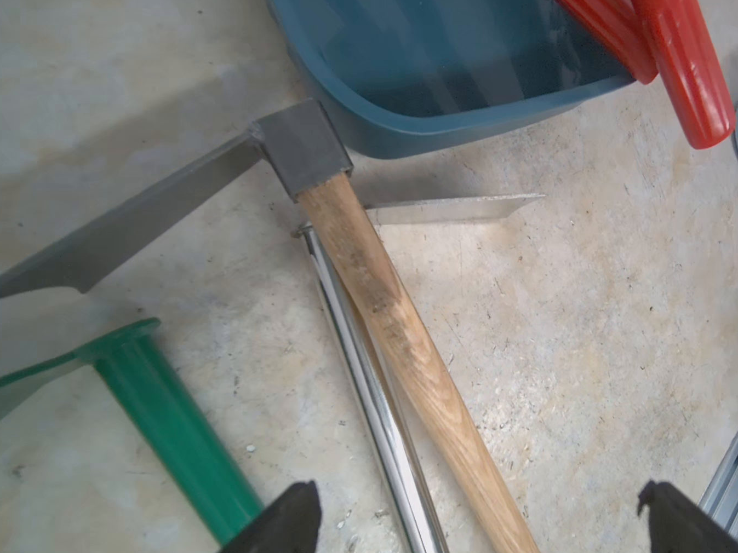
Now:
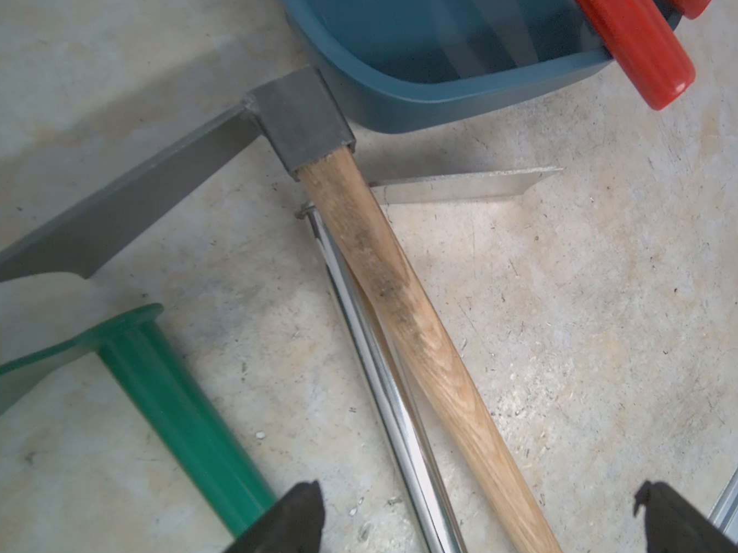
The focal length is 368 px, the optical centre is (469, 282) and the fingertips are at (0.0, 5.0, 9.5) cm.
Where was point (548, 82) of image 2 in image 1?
[533, 116]
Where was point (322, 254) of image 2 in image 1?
[317, 272]
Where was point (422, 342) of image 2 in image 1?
[412, 356]
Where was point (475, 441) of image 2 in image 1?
[462, 452]
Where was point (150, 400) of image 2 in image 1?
[144, 413]
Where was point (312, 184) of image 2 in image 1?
[311, 207]
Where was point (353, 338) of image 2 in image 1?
[344, 353]
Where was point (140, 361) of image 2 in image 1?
[136, 375]
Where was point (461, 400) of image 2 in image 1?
[448, 412]
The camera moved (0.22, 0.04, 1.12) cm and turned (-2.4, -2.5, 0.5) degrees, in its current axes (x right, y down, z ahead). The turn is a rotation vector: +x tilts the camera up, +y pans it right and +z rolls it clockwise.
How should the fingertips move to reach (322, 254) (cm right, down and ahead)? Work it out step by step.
Match in image 1: (317, 272)
Lens distortion: small
Corrected for the turn = (317, 272) rotated by (2.4, 2.5, -0.5) degrees = (335, 258)
Disparity in x = 335 - 322 = 13 px
Pixels from centre = 335 - 469 = -134 px
Depth = (focal length × move right - pixels from centre × move ahead) / disparity = (368 × 0.22 - (-134) × 1.12) / 13 = (80.96 - (-150.08)) / 13 = 231.04 / 13 = 17.8 cm
Right of the camera = (x - centre x) × depth / focal length = (322 - 469) × 17.8 / 368 = -7.1 cm
Down from the camera = (y - centre y) × depth / focal length = (254 - 282) × 17.8 / 368 = -1.4 cm
Offset = (right, down, depth) - fingertips = (-7.1, -1.4, 17.8) - (0.0, 5.0, 9.5) = (-7.1, -6.4, 8.3) cm
Between the fingers? no
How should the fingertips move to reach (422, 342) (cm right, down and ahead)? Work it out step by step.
Match in image 1: (412, 356)
Lens distortion: small
Corrected for the turn = (412, 356) rotated by (2.4, 2.5, -0.5) degrees = (429, 340)
Disparity in x = 429 - 422 = 7 px, too small to triangulate
Estimated depth ≈ 17.5 cm
Right of the camera ≈ -2.2 cm
Down from the camera ≈ 2.7 cm
Offset = (right, down, depth) - fingertips = (-2.2, 2.7, 17.5) - (0.0, 5.0, 9.5) = (-2.2, -2.3, 8.0) cm
Between the fingers? no
